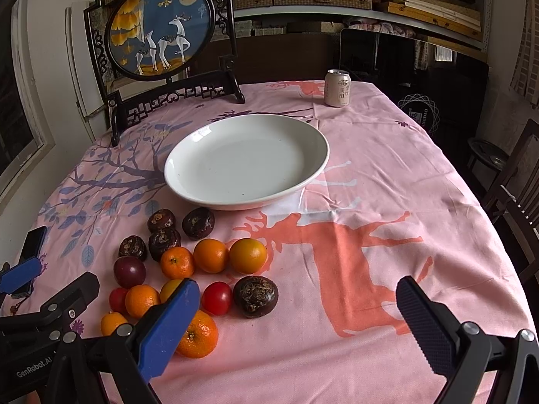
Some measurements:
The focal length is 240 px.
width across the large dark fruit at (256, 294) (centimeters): 4.0
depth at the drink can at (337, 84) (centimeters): 50.4
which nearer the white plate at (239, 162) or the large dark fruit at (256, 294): large dark fruit
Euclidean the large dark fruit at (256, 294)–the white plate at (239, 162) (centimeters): 23.1
